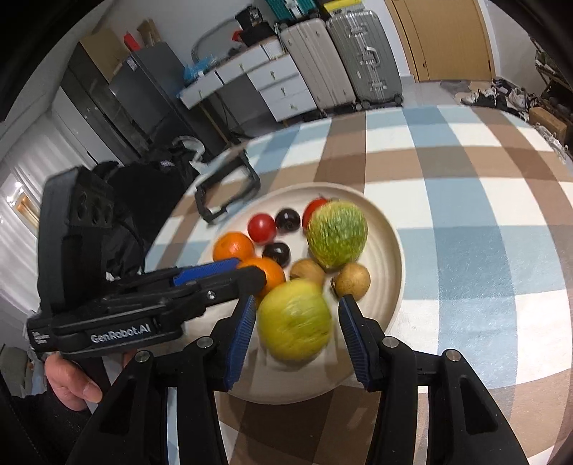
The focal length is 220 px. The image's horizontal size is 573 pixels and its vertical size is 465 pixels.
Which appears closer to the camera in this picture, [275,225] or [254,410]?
[254,410]

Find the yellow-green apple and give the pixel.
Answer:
[294,318]

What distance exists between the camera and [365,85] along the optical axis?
118.3cm

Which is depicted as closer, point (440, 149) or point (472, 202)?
point (472, 202)

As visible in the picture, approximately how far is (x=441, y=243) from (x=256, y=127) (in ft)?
7.31

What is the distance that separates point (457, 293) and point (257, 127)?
7.388ft

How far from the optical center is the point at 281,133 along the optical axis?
0.43m

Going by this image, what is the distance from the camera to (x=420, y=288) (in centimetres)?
14.7

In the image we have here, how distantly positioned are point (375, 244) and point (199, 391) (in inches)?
6.35

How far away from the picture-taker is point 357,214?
16.1cm

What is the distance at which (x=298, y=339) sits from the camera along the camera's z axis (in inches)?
4.65

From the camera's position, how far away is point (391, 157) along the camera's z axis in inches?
9.45

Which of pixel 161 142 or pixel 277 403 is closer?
pixel 277 403

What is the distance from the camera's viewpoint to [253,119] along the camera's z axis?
2025 mm

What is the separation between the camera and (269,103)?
1.48 metres

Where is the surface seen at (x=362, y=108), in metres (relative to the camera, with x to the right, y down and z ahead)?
(0.499, -1.052, 1.363)

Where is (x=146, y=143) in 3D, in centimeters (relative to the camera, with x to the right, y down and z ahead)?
(-176.6, -121.5, 191.6)

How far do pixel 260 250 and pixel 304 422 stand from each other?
159 millimetres
